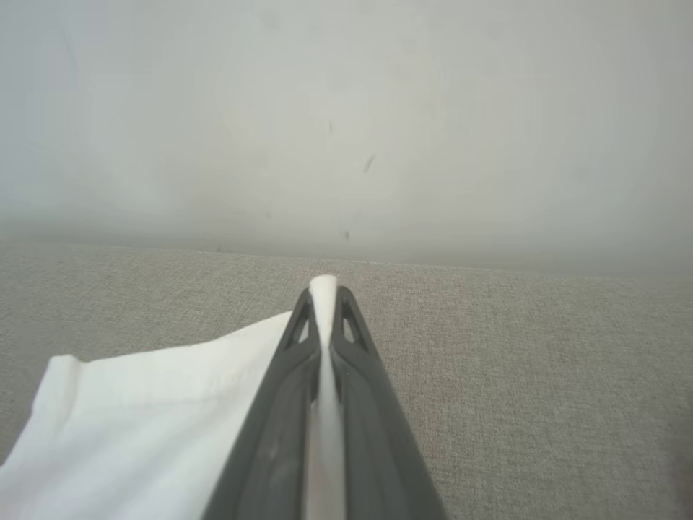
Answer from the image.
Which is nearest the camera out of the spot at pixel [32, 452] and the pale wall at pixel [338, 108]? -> the spot at pixel [32, 452]
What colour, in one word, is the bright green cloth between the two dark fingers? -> White
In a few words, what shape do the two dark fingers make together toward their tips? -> A narrowing, pointed wedge
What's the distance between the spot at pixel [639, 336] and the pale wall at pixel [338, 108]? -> 0.248 metres
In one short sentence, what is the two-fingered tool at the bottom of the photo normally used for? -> It is used for gripping and picking up objects.
